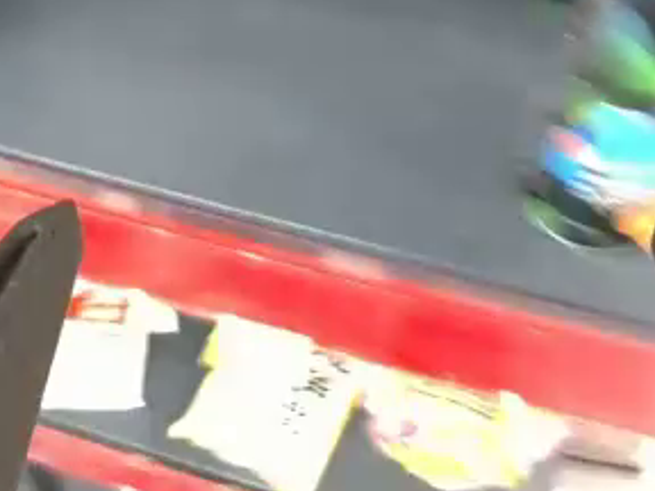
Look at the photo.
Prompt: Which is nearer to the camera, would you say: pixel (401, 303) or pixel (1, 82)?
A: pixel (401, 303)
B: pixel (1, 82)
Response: A

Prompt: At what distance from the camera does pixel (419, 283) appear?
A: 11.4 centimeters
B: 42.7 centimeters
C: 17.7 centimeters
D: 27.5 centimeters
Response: D

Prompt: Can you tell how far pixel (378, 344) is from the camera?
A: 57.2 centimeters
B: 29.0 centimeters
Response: B

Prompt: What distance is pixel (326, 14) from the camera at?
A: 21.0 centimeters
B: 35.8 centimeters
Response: B

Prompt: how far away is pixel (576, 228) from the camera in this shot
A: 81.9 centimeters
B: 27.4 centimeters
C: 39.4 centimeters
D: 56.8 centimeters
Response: B

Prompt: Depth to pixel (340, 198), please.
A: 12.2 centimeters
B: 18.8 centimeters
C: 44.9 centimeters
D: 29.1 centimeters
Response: D

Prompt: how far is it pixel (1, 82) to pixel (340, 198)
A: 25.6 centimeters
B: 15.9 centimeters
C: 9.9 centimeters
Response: B

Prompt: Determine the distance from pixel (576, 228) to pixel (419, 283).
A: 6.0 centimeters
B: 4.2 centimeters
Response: A

